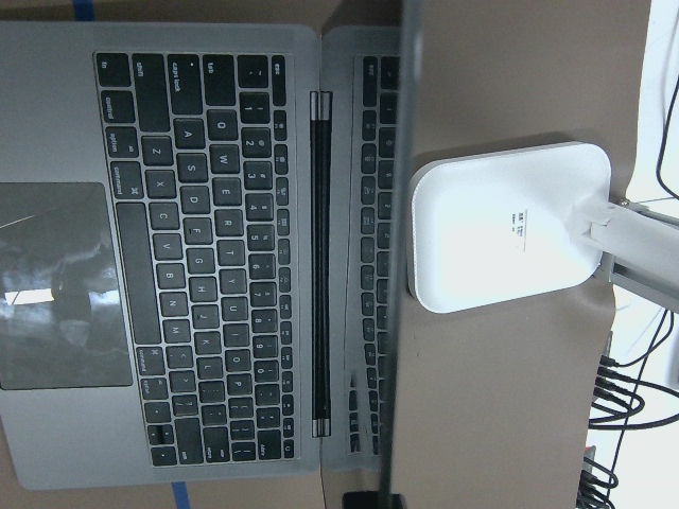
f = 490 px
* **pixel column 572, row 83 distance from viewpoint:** 374 millimetres
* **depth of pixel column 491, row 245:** 379 millimetres
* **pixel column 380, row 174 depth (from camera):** 342 millimetres
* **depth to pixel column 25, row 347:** 322 millimetres
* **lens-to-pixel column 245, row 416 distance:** 377 millimetres
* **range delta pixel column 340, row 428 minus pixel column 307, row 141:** 87 millimetres
